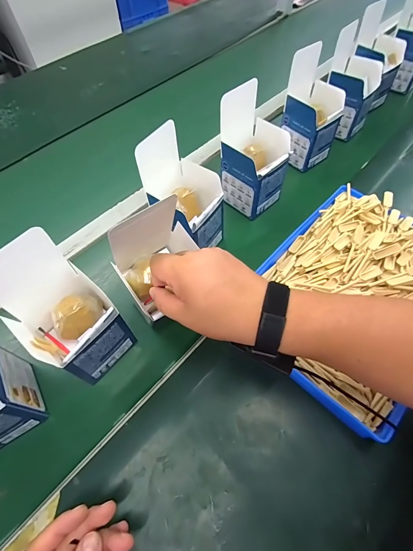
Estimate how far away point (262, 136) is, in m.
0.43
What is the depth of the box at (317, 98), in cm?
54.7
